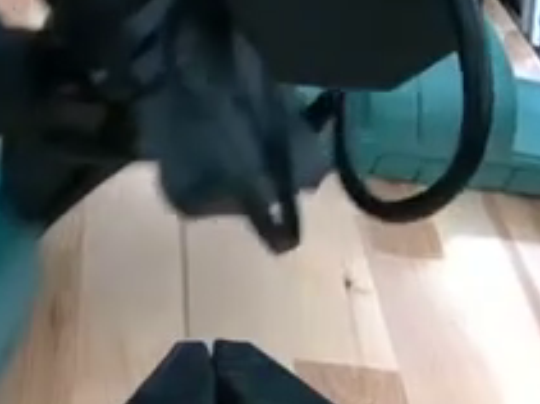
Along the viewing direction, how far away is the spot at (349, 210)? It's about 43.6 cm away.
the depth at the spot at (385, 72)? About 21.6 cm from the camera.
What depth does the camera see the spot at (1, 75) at? Close to 24.2 cm.
